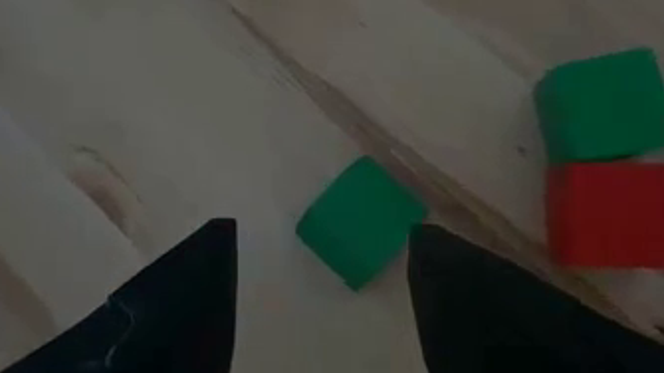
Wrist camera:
distance from camera to the green block at (361, 221)?
=> Somewhere near 21.7 cm.
Taking depth into account, what's the distance between the green block at (361, 221) and pixel (8, 62)?
=> Looks like 16.0 cm.
Length of the straight line joining pixel (161, 334) and pixel (645, 304)?
=> Around 19.7 cm, point to point.
Tell me the distance between the camera and pixel (522, 120).
=> I'd say 23.0 cm.
